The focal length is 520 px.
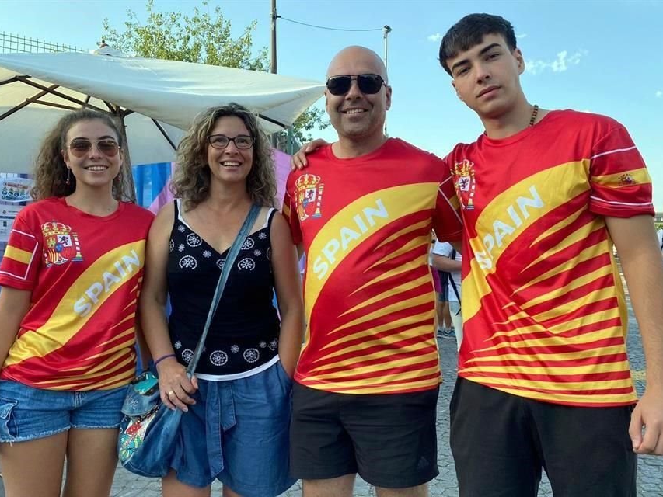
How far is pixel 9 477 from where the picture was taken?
79.2 inches

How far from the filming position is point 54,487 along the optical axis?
2081 millimetres

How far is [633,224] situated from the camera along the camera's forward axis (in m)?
1.67

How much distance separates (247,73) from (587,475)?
13.0 feet

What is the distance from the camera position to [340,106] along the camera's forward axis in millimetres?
2293

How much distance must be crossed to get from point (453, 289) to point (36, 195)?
4397 mm

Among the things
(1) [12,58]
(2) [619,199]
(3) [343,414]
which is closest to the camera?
(2) [619,199]

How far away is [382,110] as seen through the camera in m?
2.33

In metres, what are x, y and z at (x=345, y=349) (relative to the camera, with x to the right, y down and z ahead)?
(0.06, 0.40, 2.10)

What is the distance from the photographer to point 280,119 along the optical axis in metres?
4.71

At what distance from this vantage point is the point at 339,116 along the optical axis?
2.29 meters

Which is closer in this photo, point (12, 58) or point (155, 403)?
point (155, 403)

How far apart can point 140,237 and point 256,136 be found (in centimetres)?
70

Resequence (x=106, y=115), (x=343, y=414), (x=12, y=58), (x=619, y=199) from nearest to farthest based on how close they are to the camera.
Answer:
(x=619, y=199) < (x=343, y=414) < (x=106, y=115) < (x=12, y=58)

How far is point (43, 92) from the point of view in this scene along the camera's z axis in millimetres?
4776

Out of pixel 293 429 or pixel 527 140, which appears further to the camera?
pixel 293 429

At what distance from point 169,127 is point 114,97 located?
2.21m

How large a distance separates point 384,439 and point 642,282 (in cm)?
106

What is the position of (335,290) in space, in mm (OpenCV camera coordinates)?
(15, 171, 2124)

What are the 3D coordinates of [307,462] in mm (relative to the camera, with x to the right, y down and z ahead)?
(-97, 862, 2110)

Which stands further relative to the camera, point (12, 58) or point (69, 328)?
point (12, 58)

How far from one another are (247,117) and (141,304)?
977mm

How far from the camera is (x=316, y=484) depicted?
2.12m
